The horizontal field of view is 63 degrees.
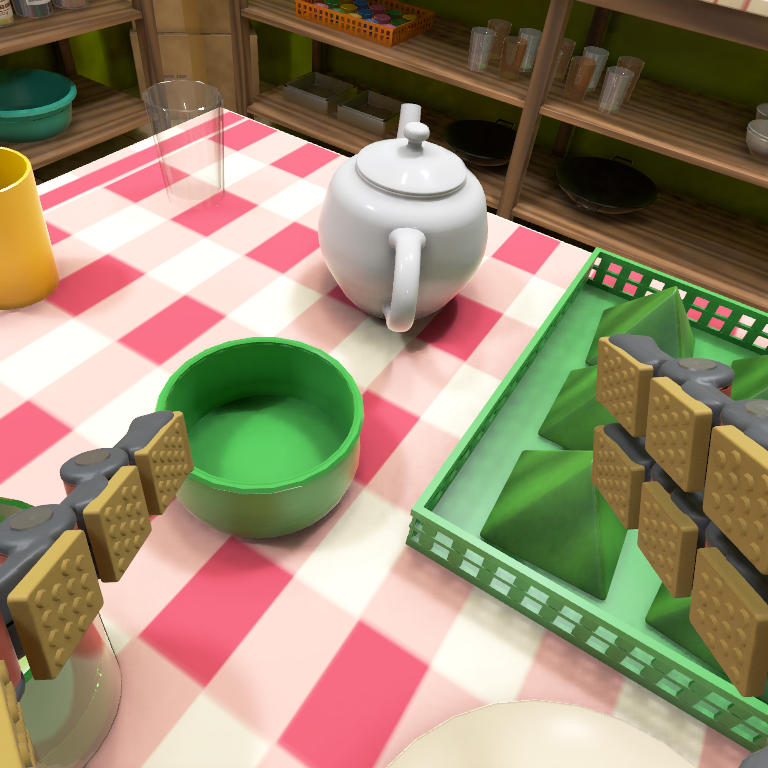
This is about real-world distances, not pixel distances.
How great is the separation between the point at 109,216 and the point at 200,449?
308mm

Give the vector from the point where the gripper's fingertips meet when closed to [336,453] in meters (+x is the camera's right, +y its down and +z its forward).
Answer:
(-0.029, 0.025, 0.189)

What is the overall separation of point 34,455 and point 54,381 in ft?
0.219

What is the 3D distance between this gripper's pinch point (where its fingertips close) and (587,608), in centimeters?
21.3

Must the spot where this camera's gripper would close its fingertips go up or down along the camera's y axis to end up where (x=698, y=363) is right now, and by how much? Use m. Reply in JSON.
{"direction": "up", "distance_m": 0.019}

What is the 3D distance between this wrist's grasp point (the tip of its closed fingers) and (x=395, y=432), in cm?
27.8

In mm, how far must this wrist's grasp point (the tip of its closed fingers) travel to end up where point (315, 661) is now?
213

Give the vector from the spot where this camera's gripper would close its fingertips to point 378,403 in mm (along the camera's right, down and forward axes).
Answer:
(-6, 0, 295)

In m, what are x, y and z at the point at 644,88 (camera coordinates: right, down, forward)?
(0.776, -0.880, 1.853)

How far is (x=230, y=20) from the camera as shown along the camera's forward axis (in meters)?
2.029

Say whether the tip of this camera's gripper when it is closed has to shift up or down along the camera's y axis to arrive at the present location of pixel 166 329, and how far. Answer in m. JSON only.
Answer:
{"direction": "up", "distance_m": 0.058}

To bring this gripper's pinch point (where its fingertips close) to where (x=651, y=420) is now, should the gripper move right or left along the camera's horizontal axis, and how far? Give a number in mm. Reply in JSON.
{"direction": "right", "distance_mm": 57}

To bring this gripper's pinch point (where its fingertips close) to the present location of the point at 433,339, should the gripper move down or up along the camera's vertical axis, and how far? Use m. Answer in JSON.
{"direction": "up", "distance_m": 0.052}

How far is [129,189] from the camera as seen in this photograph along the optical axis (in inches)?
24.94

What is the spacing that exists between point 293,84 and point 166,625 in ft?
7.594

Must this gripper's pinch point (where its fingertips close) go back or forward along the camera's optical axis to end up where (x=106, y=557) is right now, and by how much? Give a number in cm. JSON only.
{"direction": "back", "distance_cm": 3.9}

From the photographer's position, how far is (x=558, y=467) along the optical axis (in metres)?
0.376

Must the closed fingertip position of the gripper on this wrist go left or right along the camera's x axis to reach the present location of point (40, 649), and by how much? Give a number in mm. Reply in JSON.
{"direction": "left", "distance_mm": 60}

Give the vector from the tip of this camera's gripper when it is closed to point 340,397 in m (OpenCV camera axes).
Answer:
(-0.031, -0.005, 0.256)

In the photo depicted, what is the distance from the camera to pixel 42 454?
1.323 feet
